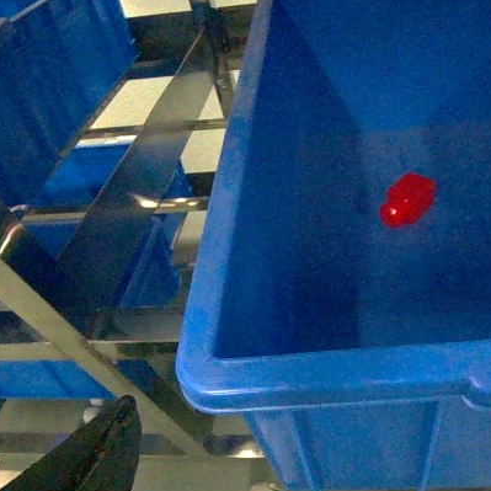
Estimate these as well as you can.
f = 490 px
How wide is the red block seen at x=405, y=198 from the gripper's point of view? 0.043 m
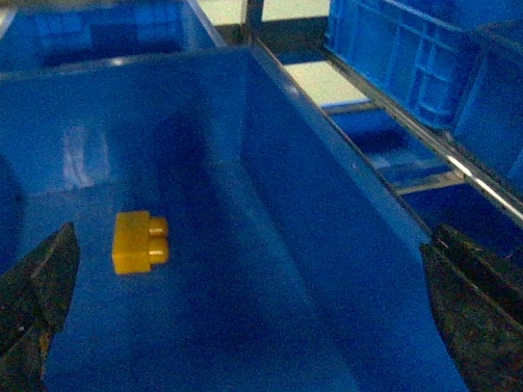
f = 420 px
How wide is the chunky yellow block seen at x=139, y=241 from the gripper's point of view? 0.060 m
